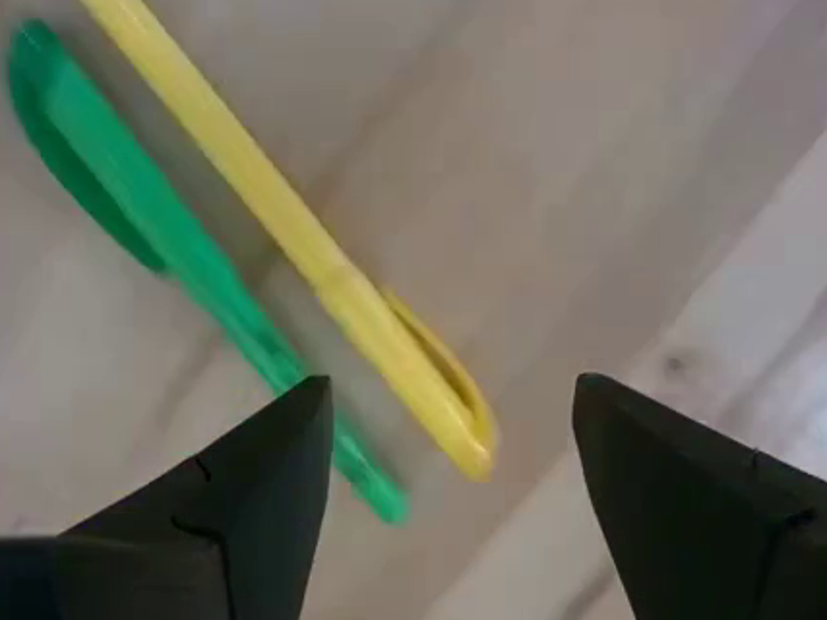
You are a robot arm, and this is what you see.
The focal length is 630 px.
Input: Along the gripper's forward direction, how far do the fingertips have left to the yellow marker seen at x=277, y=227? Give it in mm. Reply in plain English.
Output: In the gripper's forward direction, the gap from the tips to the yellow marker seen at x=277, y=227 measures 52 millimetres.
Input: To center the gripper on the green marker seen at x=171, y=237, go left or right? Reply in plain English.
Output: Relative to the gripper, the green marker seen at x=171, y=237 is on the left.
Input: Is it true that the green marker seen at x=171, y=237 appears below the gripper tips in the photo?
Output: No.
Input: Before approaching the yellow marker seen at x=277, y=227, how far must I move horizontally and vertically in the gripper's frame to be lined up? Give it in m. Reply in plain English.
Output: To center the yellow marker seen at x=277, y=227 on the tool axis, the gripper moves 0.042 metres to the left and 0.020 metres up.
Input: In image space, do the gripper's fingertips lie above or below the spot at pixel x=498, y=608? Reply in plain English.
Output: In the photo, the gripper's fingertips are above the spot at pixel x=498, y=608.
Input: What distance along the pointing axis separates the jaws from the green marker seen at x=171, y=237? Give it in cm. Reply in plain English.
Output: The approach-axis offset between the TCP and the green marker seen at x=171, y=237 is 5.0 centimetres.
